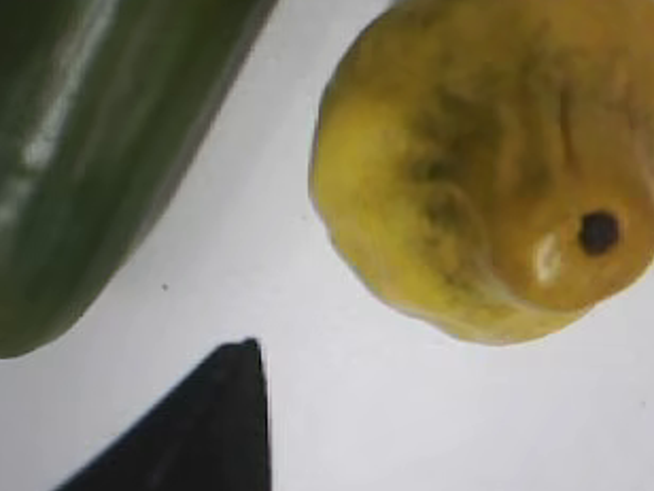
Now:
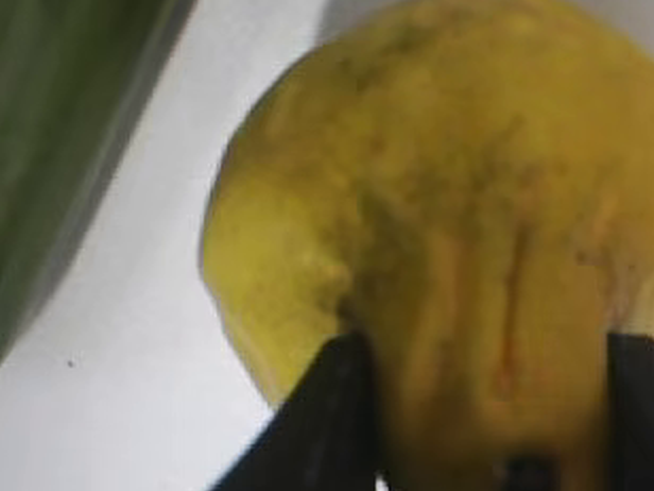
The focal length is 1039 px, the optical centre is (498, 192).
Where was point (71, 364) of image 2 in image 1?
[164, 288]
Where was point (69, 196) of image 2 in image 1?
[186, 127]
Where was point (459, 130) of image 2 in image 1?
[503, 43]
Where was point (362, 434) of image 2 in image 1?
on the gripper
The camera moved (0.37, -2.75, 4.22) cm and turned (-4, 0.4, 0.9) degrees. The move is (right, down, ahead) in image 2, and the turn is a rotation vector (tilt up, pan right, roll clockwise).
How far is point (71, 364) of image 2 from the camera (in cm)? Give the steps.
Match in image 1: (164, 288)
Lens distortion: small
Without the rotation = (164, 288) rotated by (4, -0.4, -0.9) degrees = (158, 221)
Shift in y = 221 - 364 = -143 px
Pixels from centre = 221 - 192 = 29 px
Depth = (focal length × move down - pixels from centre × move ahead) / shift = (1039 × (-2.75) - 29 × 4.22) / (-143) = (-2857.25 - 122.38) / (-143) = -2979.63 / (-143) = 20.8 cm
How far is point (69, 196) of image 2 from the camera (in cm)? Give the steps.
Match in image 1: (186, 127)
Lens distortion: small
Without the rotation = (186, 127) rotated by (4, -0.4, -0.9) degrees = (174, 59)
Shift in y = 59 - 196 = -137 px
Pixels from centre = 59 - 192 = -133 px
Depth = (focal length × move down - pixels from centre × move ahead) / shift = (1039 × (-2.75) - (-133) × 4.22) / (-137) = (-2857.25 - (-561.26)) / (-137) = -2295.99 / (-137) = 16.8 cm
